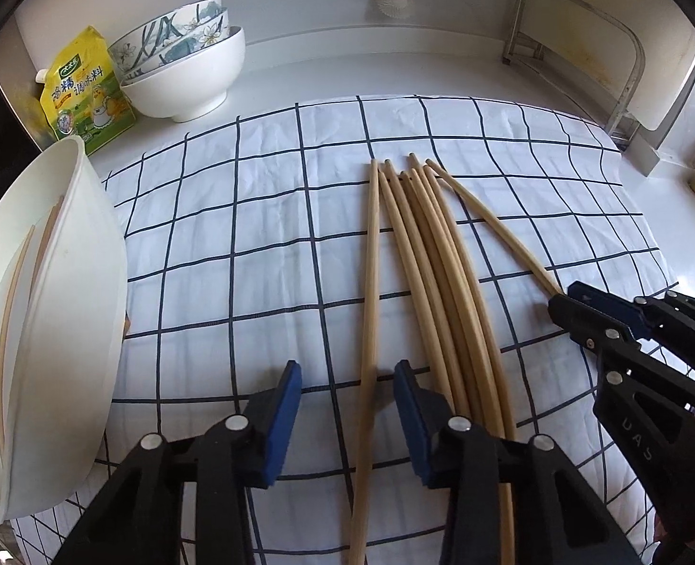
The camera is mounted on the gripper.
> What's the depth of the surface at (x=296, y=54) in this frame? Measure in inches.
11.0
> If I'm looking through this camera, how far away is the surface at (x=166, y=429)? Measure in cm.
11.2
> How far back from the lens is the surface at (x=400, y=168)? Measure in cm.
18.2
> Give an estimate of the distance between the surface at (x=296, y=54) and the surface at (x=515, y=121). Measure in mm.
270
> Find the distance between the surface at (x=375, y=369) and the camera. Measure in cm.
12.5
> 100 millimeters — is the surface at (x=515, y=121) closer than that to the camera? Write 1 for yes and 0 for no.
0
